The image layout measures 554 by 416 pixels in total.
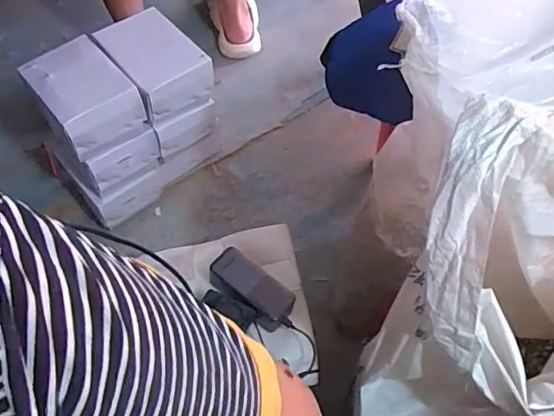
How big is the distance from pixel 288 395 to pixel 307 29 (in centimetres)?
120.3

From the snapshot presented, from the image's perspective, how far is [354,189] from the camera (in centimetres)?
106.2

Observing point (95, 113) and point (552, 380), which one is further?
point (95, 113)

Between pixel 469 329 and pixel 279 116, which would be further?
pixel 279 116

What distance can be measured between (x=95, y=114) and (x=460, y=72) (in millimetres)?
546

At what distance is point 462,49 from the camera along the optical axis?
48.0 cm

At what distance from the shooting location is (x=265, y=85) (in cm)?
122.3

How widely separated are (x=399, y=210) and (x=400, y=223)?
0.065 ft

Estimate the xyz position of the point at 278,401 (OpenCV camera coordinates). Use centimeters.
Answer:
(0.1, 11.9, 30.4)

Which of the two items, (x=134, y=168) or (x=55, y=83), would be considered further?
(x=134, y=168)

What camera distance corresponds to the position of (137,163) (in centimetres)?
90.6

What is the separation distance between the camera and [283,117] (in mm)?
1172

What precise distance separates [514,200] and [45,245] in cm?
42.8

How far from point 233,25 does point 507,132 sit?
95.5cm

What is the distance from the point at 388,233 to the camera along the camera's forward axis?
30.34 inches

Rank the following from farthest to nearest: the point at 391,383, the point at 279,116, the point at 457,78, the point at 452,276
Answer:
the point at 279,116 > the point at 391,383 > the point at 457,78 > the point at 452,276

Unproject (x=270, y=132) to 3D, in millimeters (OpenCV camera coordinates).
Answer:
(-14, -176, 1151)

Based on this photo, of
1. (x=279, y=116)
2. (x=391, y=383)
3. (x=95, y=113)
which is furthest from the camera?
(x=279, y=116)

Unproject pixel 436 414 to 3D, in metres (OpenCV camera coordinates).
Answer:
(0.207, 0.269, 0.641)

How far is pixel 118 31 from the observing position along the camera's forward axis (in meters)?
0.876

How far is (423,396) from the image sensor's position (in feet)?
2.049

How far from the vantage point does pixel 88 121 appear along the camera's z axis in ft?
2.529

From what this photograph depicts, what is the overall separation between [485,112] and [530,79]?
0.555 ft
